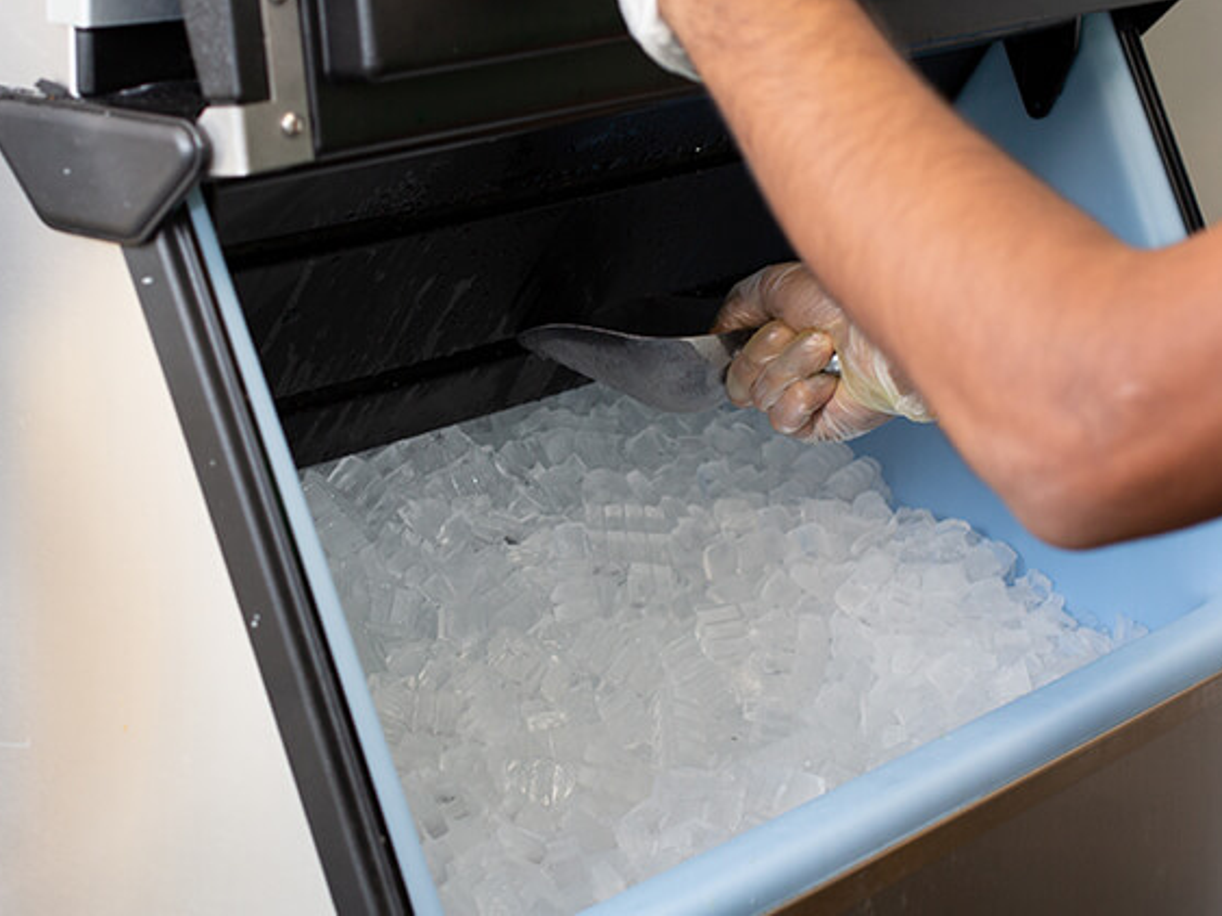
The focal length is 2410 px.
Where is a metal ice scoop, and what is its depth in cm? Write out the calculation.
Pixel: (647, 363)
Edge pixels: (522, 341), (838, 372)
Size in the image = √((838 − 522)² + (372 − 341)²) = 318 px
Actual size ≈ 18.9 cm
Distance = focal length × actual size / size in the image = 2410 × 18.9 / 318 = 143.2 cm
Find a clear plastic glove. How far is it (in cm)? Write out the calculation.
Pixel: (806, 359)
Edge pixels: (730, 291), (932, 420)
Size in the image = √((932 − 730)² + (420 − 291)²) = 240 px
Actual size ≈ 14.1 cm
Distance = focal length × actual size / size in the image = 2410 × 14.1 / 240 = 141.6 cm
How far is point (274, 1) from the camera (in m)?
0.988
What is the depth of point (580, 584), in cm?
140.8
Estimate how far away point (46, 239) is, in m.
1.046
